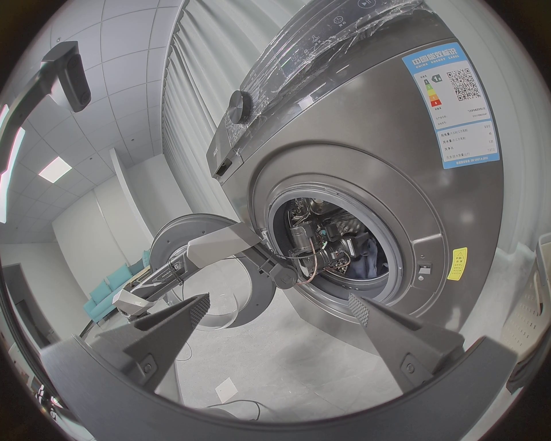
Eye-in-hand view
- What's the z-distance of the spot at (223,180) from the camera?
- Roughly 43.2 centimeters
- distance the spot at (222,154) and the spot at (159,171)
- Roughly 421.7 centimeters
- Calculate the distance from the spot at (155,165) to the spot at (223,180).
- Roughly 423.5 centimeters
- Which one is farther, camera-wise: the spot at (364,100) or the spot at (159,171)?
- The spot at (159,171)
